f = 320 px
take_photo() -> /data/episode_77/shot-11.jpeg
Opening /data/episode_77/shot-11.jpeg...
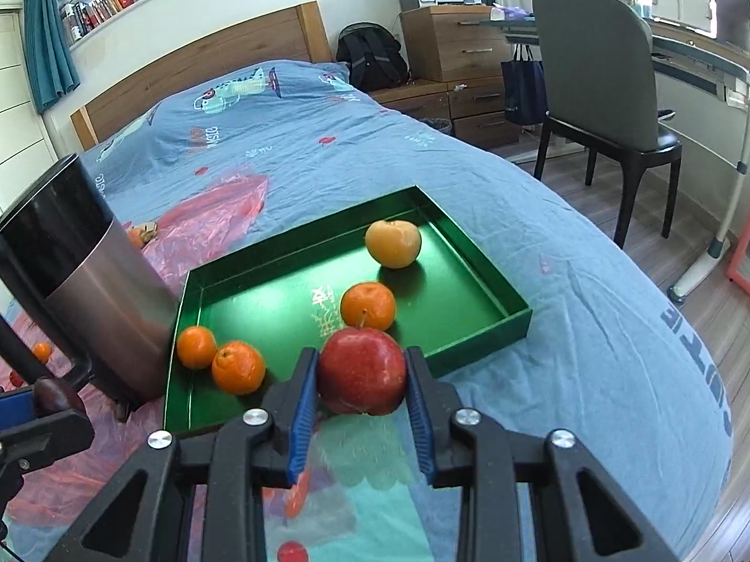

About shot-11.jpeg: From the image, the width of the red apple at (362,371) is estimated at 3 cm.
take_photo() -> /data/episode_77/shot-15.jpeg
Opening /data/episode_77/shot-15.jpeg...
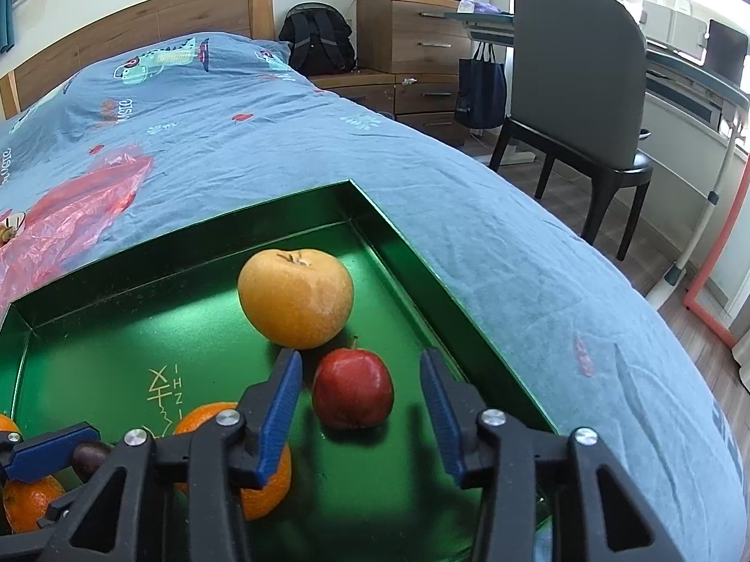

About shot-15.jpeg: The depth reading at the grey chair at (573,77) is 56 cm.
